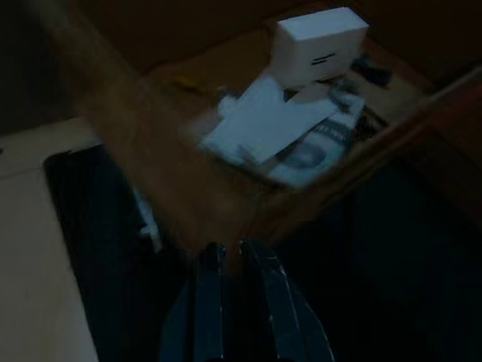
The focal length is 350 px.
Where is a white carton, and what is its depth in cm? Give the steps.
Pixel: (315, 45)
Opposite edges: (271, 58), (364, 35)
Size in the image = √((364 - 271)² + (58 - 35)²) = 96 px
Real size ≈ 11.6 cm
Depth = focal length · real size / size in the image = 350 · 11.6 / 96 = 42.3 cm
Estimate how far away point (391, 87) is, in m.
0.480
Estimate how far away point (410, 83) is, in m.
0.489
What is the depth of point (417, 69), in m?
0.499
